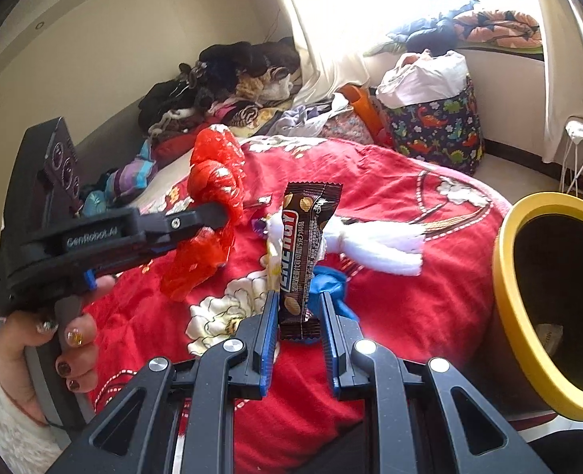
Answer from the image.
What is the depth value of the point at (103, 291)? 13.0 centimetres
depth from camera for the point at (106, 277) 13.4 centimetres
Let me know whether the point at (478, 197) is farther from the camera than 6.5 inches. Yes
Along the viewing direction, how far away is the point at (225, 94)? 143.8 centimetres
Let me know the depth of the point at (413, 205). 28.4 centimetres
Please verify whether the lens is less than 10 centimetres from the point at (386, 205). No
